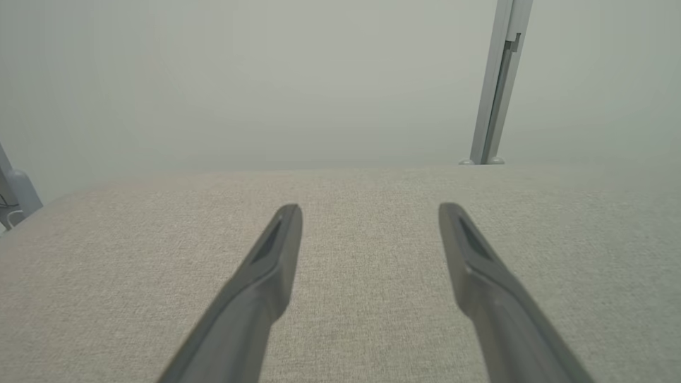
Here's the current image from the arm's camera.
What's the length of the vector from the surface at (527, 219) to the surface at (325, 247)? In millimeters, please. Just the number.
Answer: 198
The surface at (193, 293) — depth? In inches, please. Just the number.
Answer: 10.5
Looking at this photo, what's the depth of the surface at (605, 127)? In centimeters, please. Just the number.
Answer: 71.6
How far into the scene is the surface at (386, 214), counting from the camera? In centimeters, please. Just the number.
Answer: 34.1
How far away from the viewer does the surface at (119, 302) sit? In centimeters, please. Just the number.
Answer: 26.4
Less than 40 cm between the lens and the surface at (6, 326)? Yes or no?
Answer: Yes.
